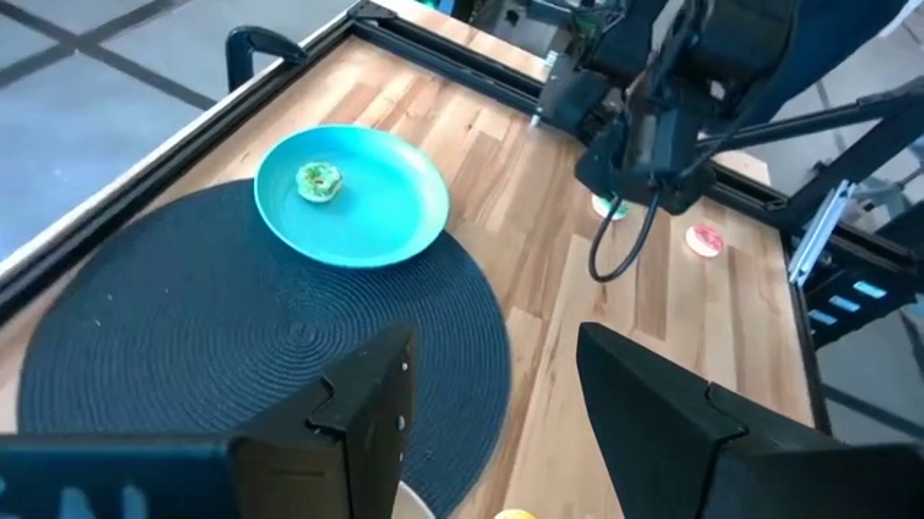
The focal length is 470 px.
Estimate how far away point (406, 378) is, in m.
0.088
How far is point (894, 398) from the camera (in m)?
1.936
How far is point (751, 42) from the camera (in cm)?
33.6
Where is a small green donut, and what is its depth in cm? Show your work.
Position in the image: (319, 179)
Edge pixels: (296, 183), (341, 183)
Apparent span = 341 - 296 = 45 px
Actual span ≈ 4.8 cm
Depth = focal length × actual span / apparent span = 470 × 4.8 / 45 = 50.1 cm
